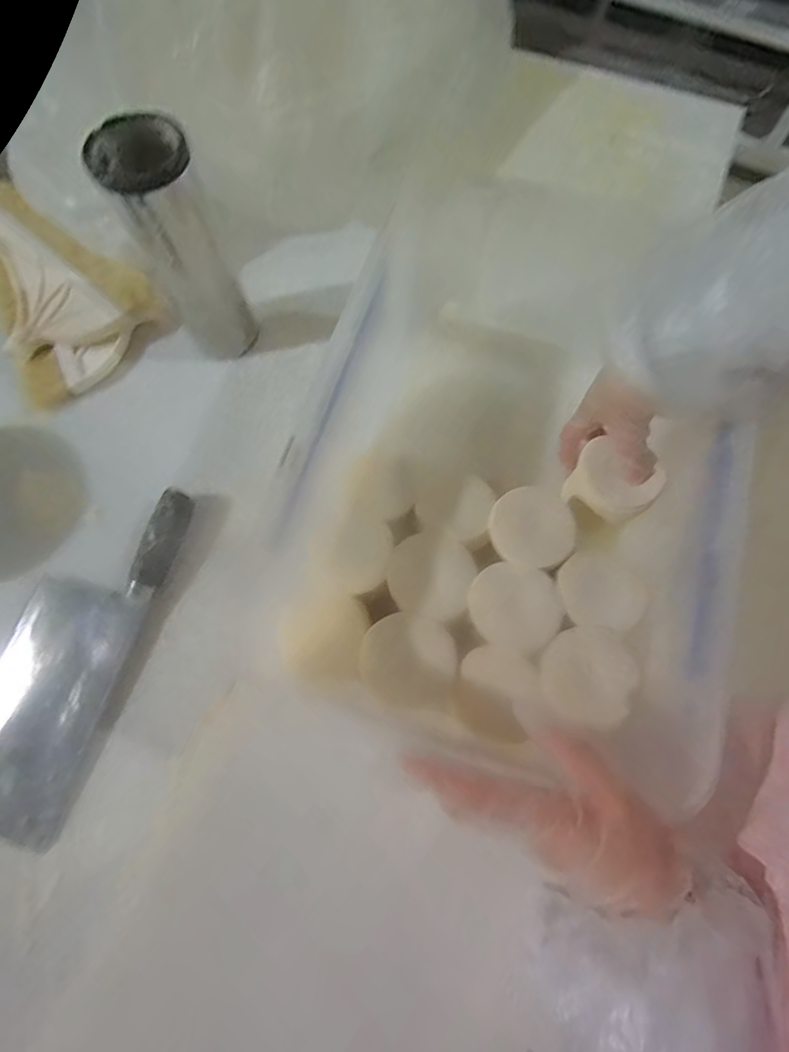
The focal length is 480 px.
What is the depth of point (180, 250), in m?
0.412
